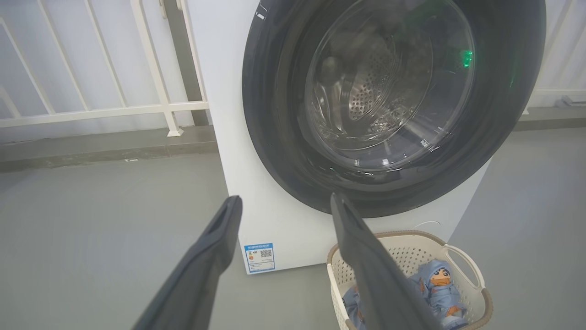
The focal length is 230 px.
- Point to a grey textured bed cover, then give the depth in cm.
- not in this picture
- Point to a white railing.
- (89, 112)
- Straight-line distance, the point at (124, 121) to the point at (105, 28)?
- around 37.3 cm
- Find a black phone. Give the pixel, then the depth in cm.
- not found
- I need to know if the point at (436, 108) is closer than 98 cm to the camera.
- yes
